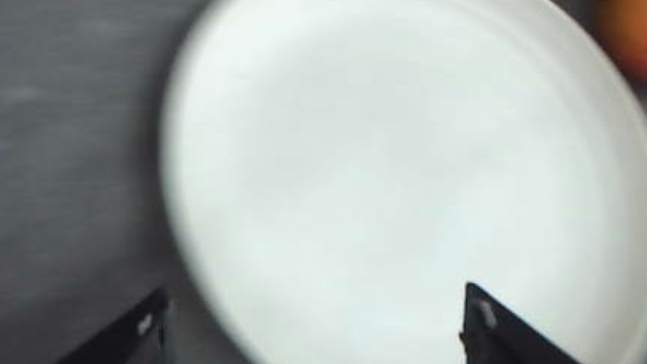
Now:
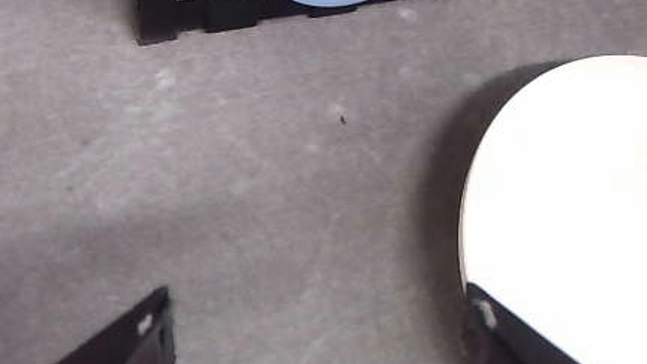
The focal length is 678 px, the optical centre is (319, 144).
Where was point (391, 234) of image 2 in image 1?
[111, 219]
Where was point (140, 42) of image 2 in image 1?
out of view
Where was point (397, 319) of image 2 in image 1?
hidden
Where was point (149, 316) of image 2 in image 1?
on the gripper
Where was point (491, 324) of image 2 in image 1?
on the gripper
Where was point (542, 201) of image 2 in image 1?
[282, 131]
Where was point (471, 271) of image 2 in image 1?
[199, 238]
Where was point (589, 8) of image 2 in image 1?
out of view
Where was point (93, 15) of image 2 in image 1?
out of view
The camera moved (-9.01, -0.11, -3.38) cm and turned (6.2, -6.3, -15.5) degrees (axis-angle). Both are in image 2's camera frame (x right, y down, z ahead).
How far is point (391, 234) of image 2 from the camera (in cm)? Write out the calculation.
In image 1: (111, 219)
Lens distortion: small
With the camera's turn undone = (111, 219) rotated by (-6.2, 6.3, 15.5) degrees = (165, 242)
Parallax in x = 165 - 391 = -226 px
Pixels from centre = 165 - 319 = -154 px
Depth = (focal length * move right - pixels from centre * move ahead) / parallax = (678 * (-9.01) - (-154) * (-3.38)) / (-226) = (-6108.78 - 520.52) / (-226) = -6629.3 / (-226) = 29.3 cm
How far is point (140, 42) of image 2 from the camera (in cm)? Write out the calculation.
In image 1: out of view, so can't triangulate
Estimated depth ~ 29.6 cm
